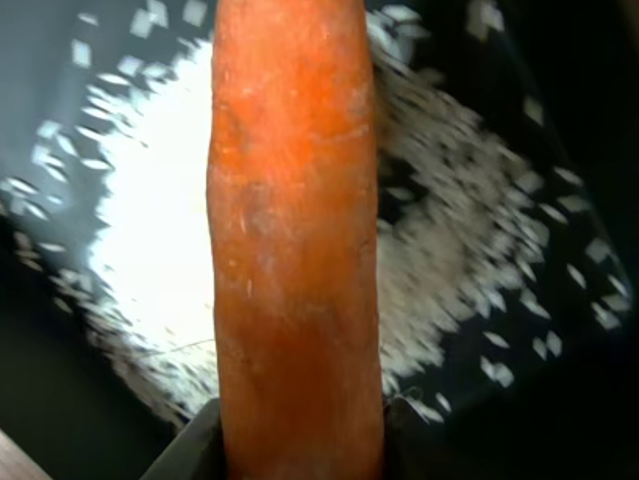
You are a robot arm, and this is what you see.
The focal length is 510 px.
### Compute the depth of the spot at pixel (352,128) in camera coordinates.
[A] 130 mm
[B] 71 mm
B

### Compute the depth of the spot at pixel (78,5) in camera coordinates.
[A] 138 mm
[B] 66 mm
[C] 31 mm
A

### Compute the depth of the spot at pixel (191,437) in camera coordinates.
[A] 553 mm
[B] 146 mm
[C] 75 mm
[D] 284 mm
C

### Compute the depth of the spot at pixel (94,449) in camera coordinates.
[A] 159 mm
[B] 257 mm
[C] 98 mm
A

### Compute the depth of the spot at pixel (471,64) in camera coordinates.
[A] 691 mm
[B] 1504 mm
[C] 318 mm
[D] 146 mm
D

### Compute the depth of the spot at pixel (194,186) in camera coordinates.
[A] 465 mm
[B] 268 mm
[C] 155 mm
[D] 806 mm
C

